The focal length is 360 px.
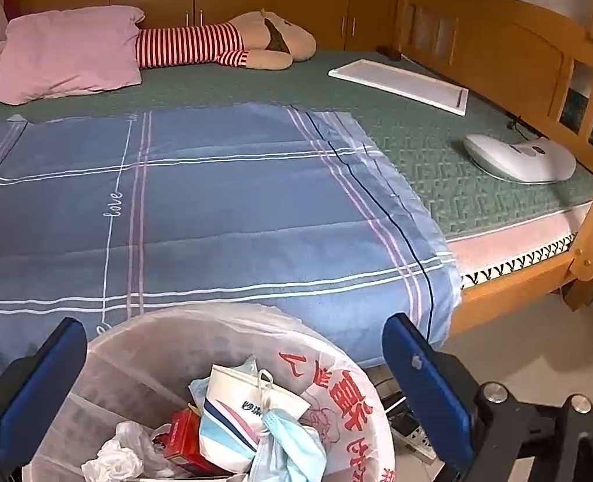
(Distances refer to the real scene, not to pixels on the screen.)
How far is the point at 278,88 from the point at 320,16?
0.832 meters

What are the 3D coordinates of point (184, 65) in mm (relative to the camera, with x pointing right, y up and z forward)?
(-389, 635, 1139)

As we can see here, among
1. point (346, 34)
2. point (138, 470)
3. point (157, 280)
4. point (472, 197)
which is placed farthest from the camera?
point (346, 34)

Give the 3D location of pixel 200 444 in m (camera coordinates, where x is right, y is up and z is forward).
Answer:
(-0.078, -0.184, 0.275)

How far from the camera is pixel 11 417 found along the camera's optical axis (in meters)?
0.055

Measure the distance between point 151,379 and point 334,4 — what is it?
1.763m

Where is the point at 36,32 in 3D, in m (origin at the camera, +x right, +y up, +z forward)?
(-0.835, 0.693, 0.802)

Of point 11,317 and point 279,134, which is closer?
point 11,317

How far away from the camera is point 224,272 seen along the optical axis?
413 millimetres

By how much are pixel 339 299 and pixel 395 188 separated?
10.74 inches

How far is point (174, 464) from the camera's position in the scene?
0.915ft

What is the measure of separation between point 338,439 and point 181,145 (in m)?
0.579

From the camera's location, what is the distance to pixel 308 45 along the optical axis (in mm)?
1258

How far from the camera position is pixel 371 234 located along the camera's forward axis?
49.8cm

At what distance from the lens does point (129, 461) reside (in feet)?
0.792

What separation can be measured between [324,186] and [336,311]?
24.2 cm

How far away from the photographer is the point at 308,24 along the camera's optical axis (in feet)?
4.928

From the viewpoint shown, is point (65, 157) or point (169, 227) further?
point (65, 157)

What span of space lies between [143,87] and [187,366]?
89.4cm

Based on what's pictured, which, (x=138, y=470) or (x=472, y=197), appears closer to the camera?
(x=138, y=470)

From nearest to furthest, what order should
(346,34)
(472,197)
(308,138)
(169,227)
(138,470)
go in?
(138,470)
(169,227)
(472,197)
(308,138)
(346,34)

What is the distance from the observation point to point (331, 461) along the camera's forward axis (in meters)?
0.259

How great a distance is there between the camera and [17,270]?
351mm
